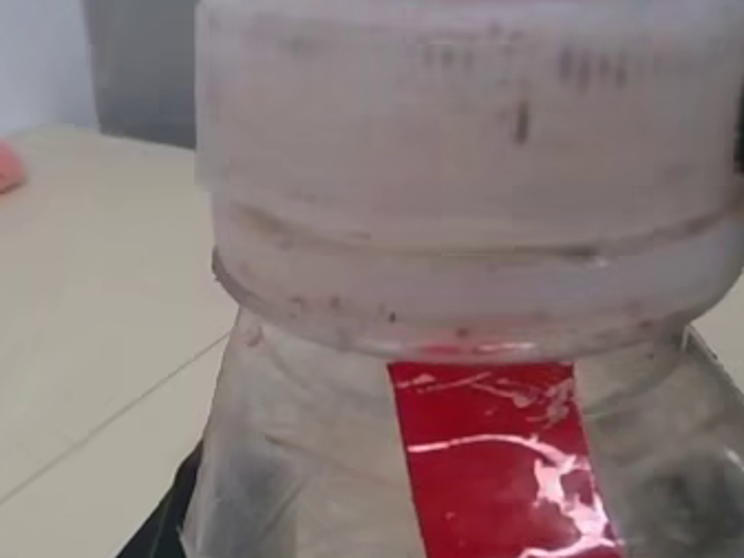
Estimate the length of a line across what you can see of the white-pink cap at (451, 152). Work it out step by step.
Real size ~ 3.6 cm
Endpoints: (199, 157), (733, 147)
Size in pixels = sqrt((733 - 199)**2 + (157 - 147)**2) = 534 px
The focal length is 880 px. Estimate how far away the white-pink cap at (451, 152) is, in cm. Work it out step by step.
Depth = focal length * real size / size in pixels = 880 * 3.6 / 534 = 5.9 cm
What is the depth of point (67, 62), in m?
0.802
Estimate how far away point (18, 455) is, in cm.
36.6
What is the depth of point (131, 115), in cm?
83.5
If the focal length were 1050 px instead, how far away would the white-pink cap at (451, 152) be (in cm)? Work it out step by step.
Depth = focal length * real size / size in pixels = 1050 * 3.6 / 534 = 7.1 cm
